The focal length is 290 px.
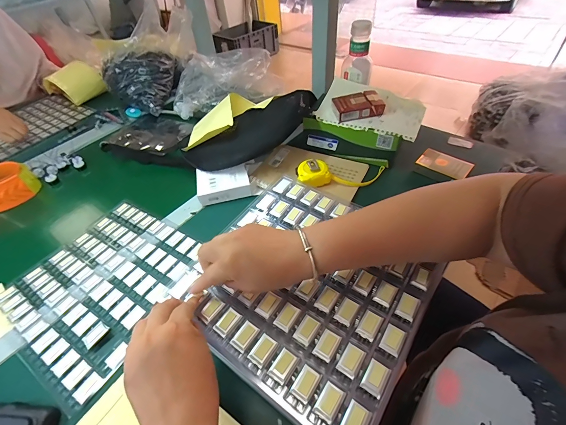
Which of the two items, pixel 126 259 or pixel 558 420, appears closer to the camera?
pixel 558 420

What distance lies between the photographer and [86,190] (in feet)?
2.19

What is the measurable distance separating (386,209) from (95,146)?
706mm

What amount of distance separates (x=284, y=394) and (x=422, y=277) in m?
0.20

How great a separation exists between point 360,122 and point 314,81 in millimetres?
218

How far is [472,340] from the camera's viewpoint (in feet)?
0.90

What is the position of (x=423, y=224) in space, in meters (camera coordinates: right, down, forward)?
(0.148, 0.013, 0.304)

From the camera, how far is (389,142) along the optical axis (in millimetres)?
536

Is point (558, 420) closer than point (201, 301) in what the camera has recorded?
Yes

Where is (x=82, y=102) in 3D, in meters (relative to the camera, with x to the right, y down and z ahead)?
(-0.586, -0.320, 0.846)

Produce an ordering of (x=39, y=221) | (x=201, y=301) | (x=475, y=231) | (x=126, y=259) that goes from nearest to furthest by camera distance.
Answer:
(x=475, y=231) → (x=201, y=301) → (x=126, y=259) → (x=39, y=221)

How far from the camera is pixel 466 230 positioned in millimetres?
296

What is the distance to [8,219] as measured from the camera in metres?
0.61

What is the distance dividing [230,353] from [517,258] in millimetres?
301

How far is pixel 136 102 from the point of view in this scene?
791 mm

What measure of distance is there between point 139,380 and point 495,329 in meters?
0.31

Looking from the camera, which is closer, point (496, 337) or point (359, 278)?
point (496, 337)

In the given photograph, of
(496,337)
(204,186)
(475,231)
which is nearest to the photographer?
(496,337)

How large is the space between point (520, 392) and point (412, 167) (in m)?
0.41

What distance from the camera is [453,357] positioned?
0.921 feet

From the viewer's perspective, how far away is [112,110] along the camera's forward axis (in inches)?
32.03

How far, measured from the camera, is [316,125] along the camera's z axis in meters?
0.58

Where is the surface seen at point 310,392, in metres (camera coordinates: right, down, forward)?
(0.026, 0.172, 0.277)
